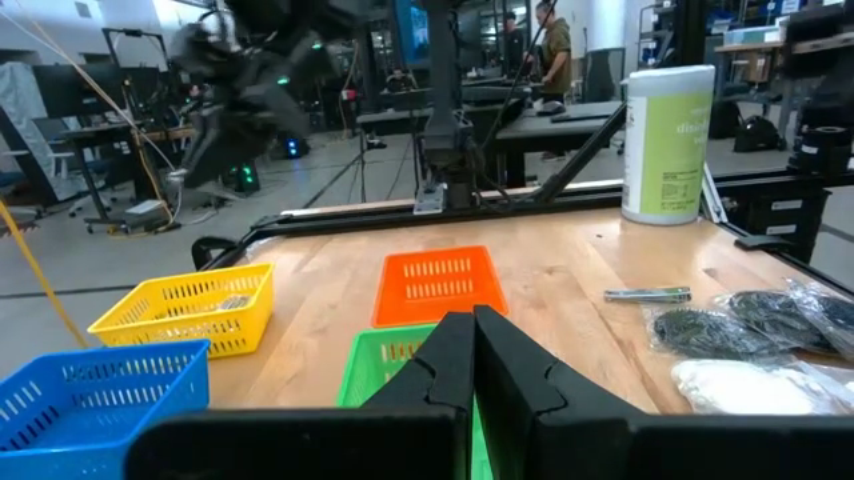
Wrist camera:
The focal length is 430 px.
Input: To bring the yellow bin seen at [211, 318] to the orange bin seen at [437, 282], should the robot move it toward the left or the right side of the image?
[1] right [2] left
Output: 1
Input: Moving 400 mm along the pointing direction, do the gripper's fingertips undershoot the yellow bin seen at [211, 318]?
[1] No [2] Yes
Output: 1
